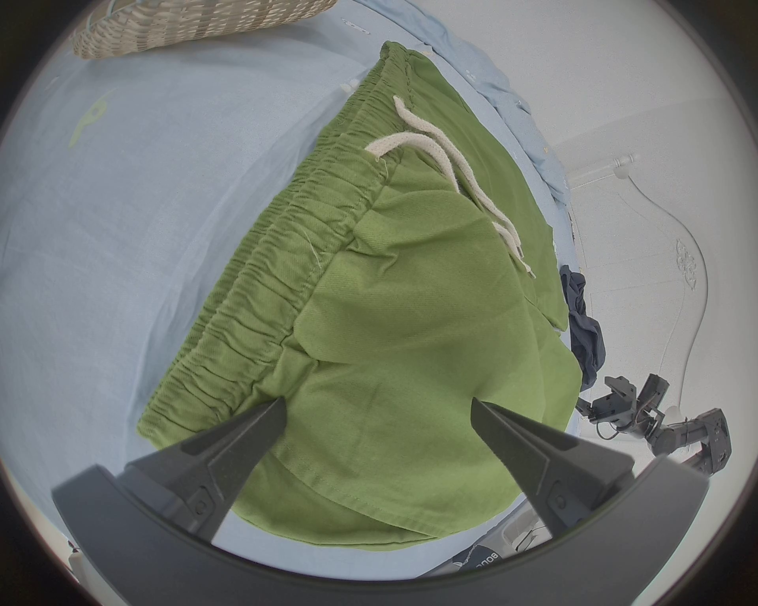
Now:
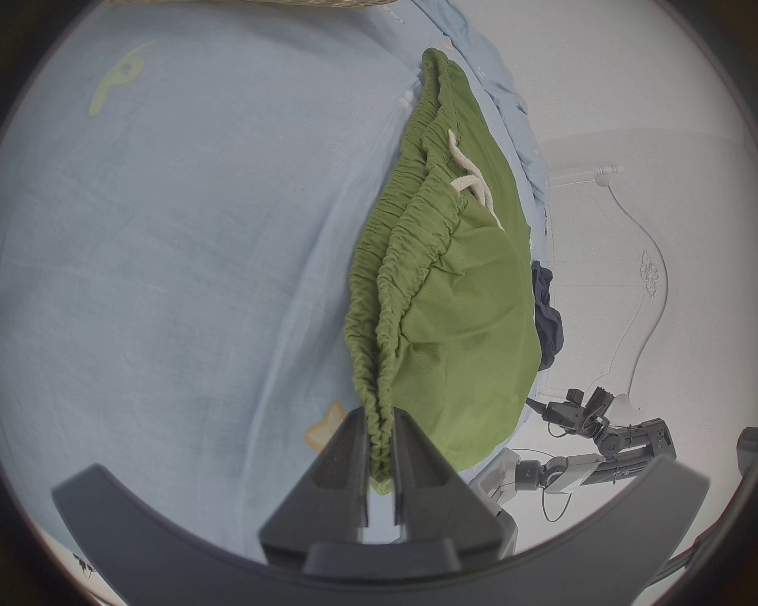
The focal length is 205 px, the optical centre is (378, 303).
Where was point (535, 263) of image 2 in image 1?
[564, 267]
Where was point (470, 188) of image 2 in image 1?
[416, 146]
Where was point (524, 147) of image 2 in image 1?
[532, 145]
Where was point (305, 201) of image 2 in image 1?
[199, 186]
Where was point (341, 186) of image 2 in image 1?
[243, 167]
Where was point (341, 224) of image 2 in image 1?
[236, 203]
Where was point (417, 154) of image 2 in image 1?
[345, 125]
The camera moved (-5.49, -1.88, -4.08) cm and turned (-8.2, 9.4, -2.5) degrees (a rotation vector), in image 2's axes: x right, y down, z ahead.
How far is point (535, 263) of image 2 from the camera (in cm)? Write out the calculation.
In image 1: (564, 267)
Lens distortion: too large to triangulate
Depth ~ 52.0 cm
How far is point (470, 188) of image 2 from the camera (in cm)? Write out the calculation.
In image 1: (416, 146)
Lens distortion: too large to triangulate
Depth ~ 12.6 cm
